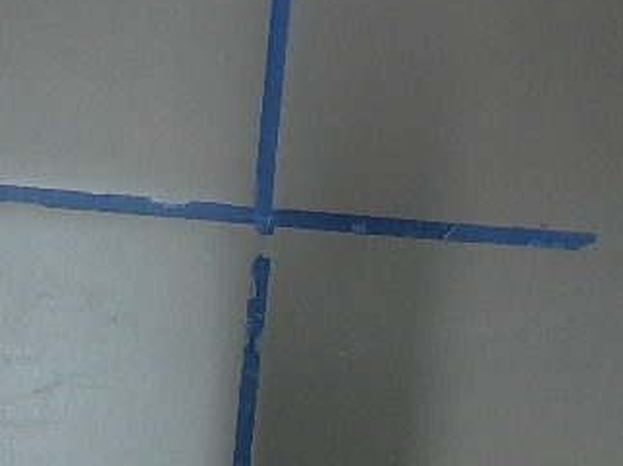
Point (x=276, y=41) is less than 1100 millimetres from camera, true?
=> Yes.
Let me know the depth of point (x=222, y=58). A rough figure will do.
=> Roughly 487 millimetres.
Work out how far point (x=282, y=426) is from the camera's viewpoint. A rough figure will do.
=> 508 millimetres, roughly.
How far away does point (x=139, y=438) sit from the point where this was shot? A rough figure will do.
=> Its depth is about 498 millimetres.
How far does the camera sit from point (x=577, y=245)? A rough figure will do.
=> Depth: 521 millimetres.
